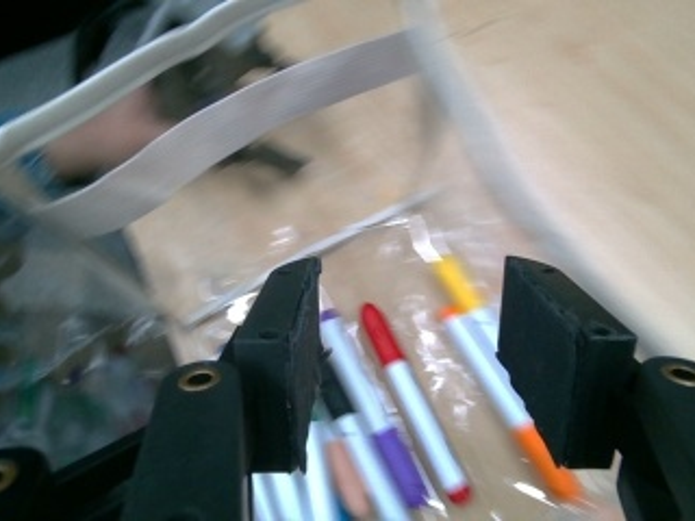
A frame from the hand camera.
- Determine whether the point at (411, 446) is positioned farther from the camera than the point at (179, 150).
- yes
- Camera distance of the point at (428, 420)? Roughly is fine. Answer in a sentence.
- The point at (428, 420) has a depth from the camera of 29 centimetres.
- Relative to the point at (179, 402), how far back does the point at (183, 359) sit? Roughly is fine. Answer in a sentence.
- Seen from the camera, the point at (183, 359) lies further off than the point at (179, 402) by about 27 centimetres.
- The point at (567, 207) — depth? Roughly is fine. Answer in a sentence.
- The z-distance from the camera to the point at (567, 207) is 35 centimetres.
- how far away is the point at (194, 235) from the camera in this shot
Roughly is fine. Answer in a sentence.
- In camera coordinates, the point at (194, 235) has a depth of 38 centimetres.
